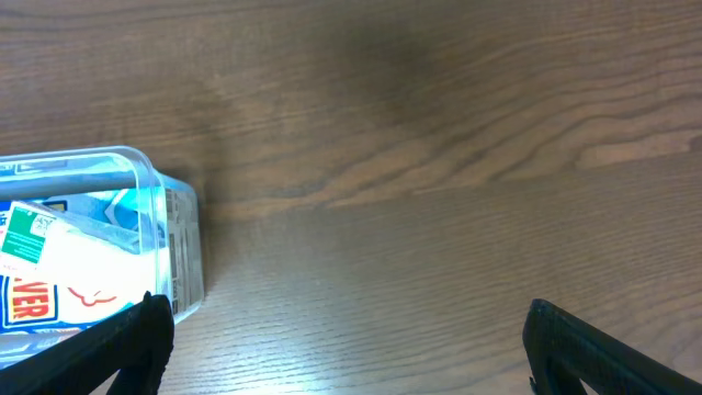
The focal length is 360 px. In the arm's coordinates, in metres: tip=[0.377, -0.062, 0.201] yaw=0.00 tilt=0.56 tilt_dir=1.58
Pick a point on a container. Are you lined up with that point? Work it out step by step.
Container: pixel (103, 184)
Where the gripper would land: (350, 269)
Offset right in the image ~ -0.191 m
Offset up in the image ~ 0.066 m
Image right, in the arm's axes = (cos(yaw), sin(yaw)) = (cos(0.00), sin(0.00)) = (1.000, 0.000)
Image up, in the arm's axes = (-sin(yaw), cos(yaw)) = (0.000, 1.000)
Move = offset right * image right + offset up * image up = -0.191 * (1.000, 0.000) + 0.066 * (0.000, 1.000) = (-0.191, 0.066) m
Goal = tip + move = (0.377, -0.062) + (-0.191, 0.066) = (0.186, 0.004) m
Length of the move = sqrt((-0.191)**2 + 0.066**2) = 0.202 m
Lined up (within 0.02 m)? 0.202 >= 0.02, so no
